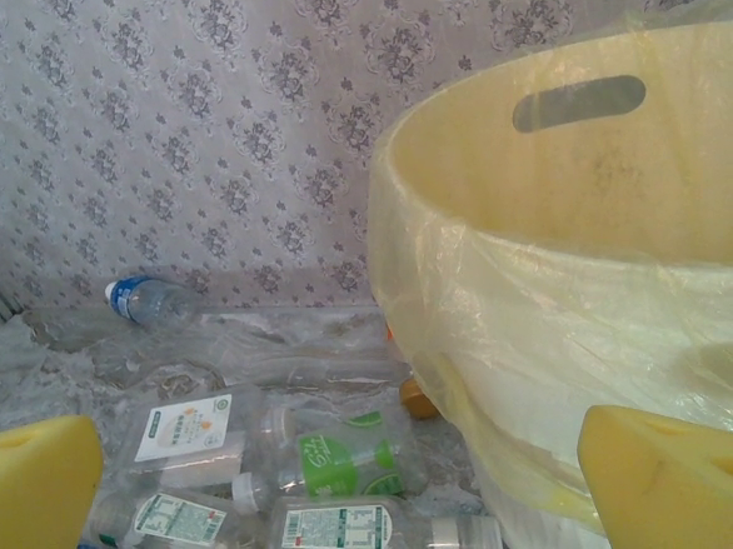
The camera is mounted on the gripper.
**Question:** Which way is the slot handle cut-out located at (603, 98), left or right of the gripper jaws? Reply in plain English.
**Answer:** To grasp the slot handle cut-out located at (603, 98), the jaws have to slide right.

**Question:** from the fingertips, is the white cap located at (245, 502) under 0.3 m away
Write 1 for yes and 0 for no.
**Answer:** 0

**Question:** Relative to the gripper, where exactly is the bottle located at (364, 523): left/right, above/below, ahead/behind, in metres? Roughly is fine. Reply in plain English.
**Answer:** Using the gripper's own axes, the move from the fingertips to the bottle located at (364, 523) is 0.02 m right, 0.25 m down and 0.16 m forward.

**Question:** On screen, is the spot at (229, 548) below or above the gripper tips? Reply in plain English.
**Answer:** The spot at (229, 548) appears below the gripper tips in the photo.

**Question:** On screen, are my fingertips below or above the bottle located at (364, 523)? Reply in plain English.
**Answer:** In the picture, the fingertips are above the bottle located at (364, 523).

